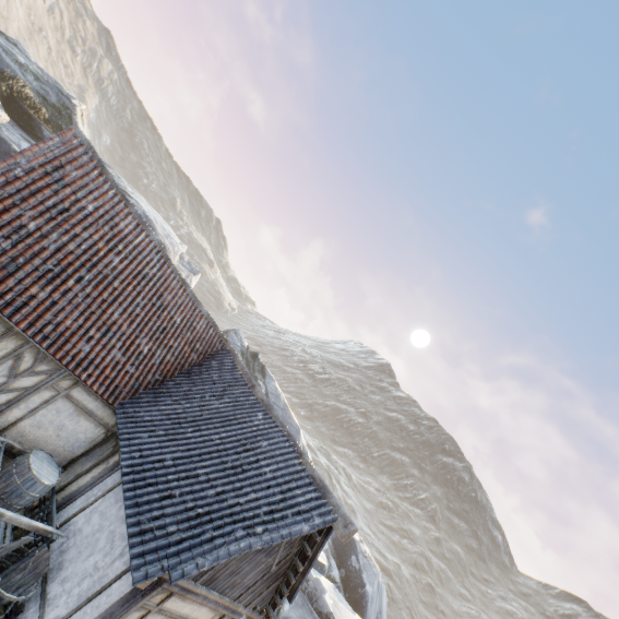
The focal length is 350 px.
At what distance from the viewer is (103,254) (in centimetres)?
861

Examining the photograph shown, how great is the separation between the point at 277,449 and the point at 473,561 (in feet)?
298

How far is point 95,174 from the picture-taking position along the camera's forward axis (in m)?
8.63

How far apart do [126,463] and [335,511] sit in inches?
175

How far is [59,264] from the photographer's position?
7.54 m

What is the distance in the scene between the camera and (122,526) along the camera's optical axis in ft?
23.1

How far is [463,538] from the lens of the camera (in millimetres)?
79640

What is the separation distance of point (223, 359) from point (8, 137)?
1744 cm

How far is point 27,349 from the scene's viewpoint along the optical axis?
7.14 metres

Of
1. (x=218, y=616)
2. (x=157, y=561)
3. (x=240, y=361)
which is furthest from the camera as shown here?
(x=240, y=361)

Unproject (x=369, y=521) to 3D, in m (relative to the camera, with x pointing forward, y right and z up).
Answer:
(57.74, 9.72, -34.75)

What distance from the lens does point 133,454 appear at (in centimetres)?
733

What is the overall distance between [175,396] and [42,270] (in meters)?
4.41

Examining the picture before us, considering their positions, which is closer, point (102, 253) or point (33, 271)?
point (33, 271)

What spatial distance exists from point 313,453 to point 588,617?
3273 inches

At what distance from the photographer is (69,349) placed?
7605 mm

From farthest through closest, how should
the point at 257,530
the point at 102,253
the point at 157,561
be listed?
the point at 102,253 > the point at 257,530 > the point at 157,561

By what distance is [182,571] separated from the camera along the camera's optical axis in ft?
18.2

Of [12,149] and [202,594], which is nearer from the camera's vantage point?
[202,594]

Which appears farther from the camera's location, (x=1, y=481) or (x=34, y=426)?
(x=34, y=426)

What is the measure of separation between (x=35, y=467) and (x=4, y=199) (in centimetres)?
567

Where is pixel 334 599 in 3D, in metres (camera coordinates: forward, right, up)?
(20.05, 1.39, -16.58)

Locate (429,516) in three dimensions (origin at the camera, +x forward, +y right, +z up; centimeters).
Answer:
(7759, 2619, -4554)
